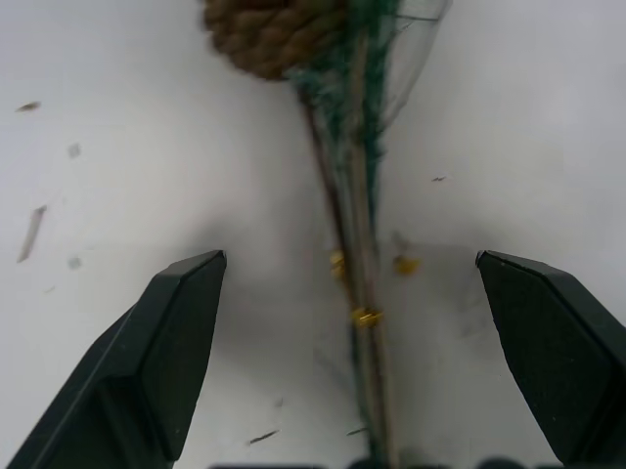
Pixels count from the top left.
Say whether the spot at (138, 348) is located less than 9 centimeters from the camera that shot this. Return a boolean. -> true
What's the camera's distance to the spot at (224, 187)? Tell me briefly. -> I'd estimate 11.8 centimeters.
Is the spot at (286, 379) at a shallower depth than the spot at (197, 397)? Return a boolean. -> false
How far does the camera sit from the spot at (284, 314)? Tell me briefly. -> It's about 11.3 centimeters away.
